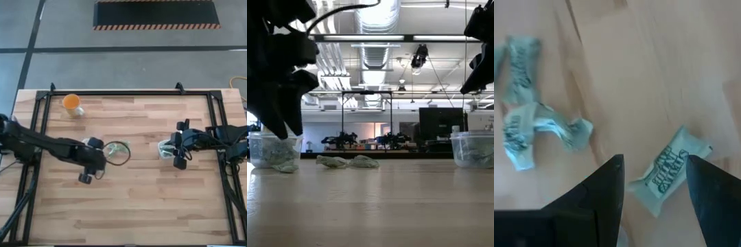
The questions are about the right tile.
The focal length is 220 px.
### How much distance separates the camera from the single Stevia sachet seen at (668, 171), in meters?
Approx. 0.149 m.

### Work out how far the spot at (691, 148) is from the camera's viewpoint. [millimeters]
Approx. 145 mm.

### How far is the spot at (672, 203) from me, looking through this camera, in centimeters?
Approx. 15.3 cm.

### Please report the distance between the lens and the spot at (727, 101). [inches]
Approx. 5.7 in.

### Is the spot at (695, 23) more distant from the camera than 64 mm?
Yes.

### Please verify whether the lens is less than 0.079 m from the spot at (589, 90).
No.

